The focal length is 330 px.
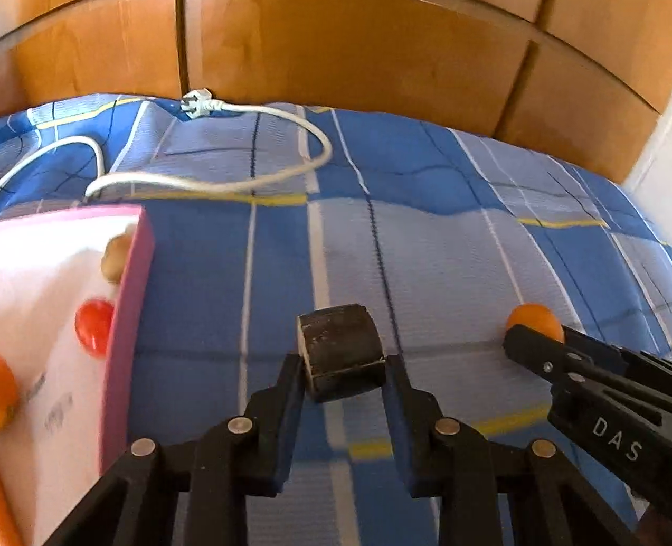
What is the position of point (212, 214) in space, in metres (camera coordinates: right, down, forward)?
(-0.078, -0.037, 0.192)

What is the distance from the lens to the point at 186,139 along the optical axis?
23.5cm

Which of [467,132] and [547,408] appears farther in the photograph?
[467,132]

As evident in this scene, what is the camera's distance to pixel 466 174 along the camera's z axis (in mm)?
264

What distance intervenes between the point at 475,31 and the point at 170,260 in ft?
1.217

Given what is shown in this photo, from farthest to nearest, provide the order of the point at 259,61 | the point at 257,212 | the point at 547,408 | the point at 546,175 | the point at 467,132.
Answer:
the point at 467,132 > the point at 546,175 > the point at 259,61 > the point at 257,212 > the point at 547,408

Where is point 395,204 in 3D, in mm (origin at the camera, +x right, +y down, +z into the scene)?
(41, -48, 221)

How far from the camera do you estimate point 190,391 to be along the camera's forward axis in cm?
12.8

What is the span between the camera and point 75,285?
144 millimetres

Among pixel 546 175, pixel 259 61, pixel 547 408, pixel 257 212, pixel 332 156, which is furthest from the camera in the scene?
pixel 546 175

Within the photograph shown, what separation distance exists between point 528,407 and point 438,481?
116mm

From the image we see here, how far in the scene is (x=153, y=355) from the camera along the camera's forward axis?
0.442 feet

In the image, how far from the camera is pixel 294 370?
0.105 m

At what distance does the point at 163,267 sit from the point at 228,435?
126 millimetres

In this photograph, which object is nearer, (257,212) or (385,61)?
(257,212)

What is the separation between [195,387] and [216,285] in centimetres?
5.7

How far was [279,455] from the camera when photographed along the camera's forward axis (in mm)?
70

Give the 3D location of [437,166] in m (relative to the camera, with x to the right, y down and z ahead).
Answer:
(0.086, -0.091, 0.257)

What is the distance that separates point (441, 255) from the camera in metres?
0.201

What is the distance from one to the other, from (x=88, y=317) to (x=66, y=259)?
0.241 ft

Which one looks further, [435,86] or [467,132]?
[467,132]

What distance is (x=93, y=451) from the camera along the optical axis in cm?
9.5

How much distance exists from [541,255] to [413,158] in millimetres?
136
